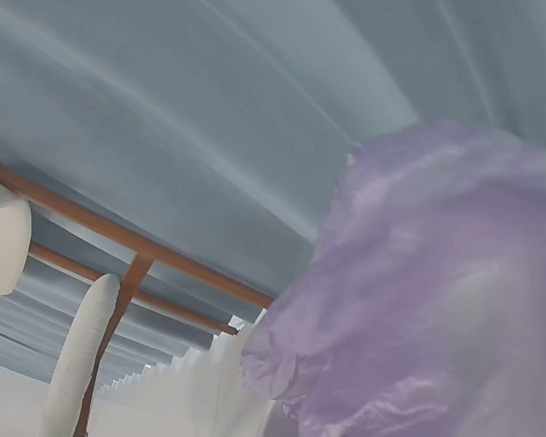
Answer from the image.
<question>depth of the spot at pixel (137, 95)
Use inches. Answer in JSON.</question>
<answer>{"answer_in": 11.8}</answer>
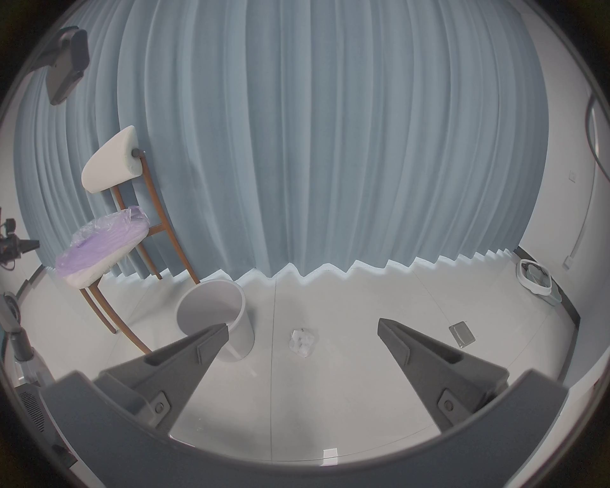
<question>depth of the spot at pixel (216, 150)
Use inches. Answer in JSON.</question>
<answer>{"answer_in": 19.7}</answer>
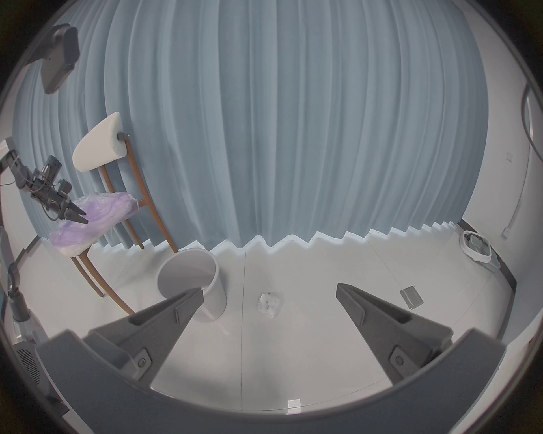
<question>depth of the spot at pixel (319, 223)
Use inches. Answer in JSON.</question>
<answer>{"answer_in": 31.1}</answer>
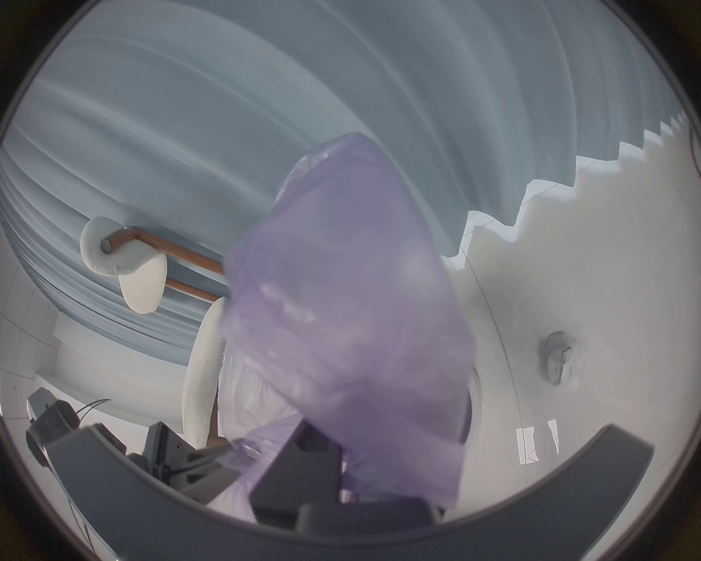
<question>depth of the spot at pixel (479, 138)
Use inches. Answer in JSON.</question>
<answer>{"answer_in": 9.0}</answer>
